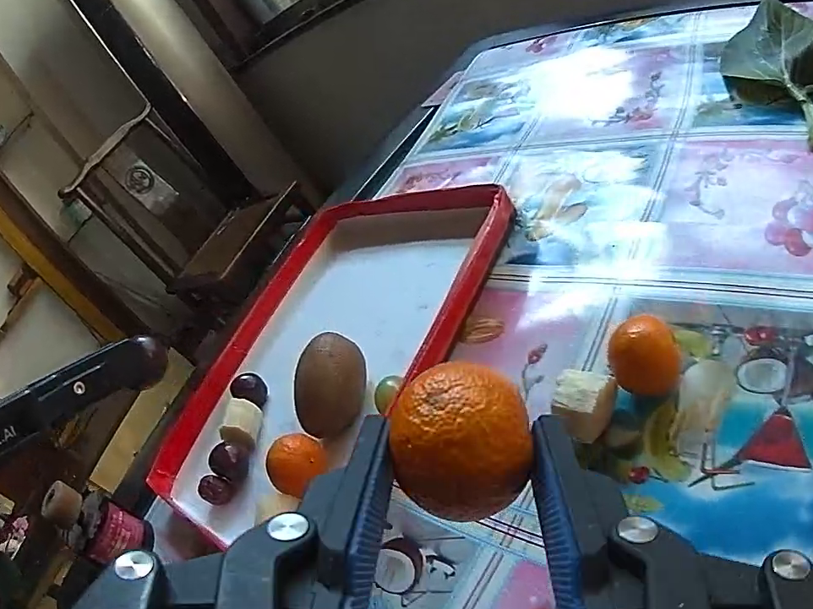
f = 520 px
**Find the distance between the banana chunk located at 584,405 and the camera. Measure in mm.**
207 mm or so.

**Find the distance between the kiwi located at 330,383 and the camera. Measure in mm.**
282 mm or so.

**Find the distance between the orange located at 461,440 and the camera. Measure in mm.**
100 mm or so.

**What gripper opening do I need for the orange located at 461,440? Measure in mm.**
Looks like 29 mm.

